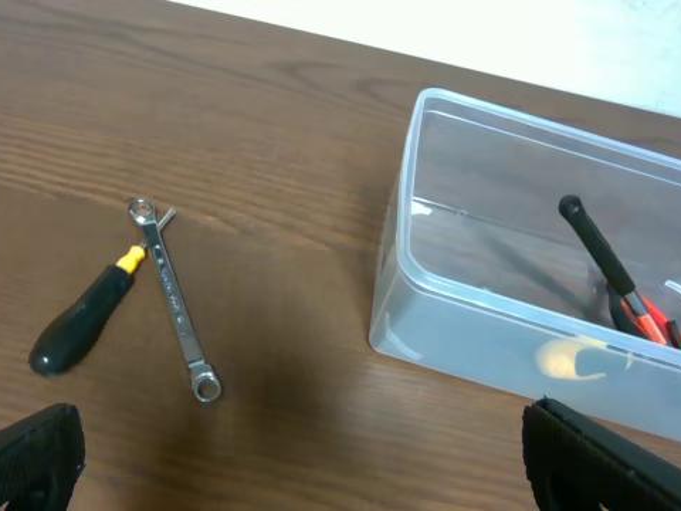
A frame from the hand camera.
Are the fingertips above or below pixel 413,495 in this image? above
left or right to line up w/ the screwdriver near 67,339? left
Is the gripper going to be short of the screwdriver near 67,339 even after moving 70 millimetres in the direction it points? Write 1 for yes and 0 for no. 1
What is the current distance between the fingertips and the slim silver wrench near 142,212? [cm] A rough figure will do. 29 centimetres
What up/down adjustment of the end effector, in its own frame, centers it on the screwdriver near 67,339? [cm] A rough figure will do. down by 9 centimetres
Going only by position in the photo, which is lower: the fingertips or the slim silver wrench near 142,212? the fingertips
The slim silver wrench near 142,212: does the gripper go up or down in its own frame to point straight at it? down
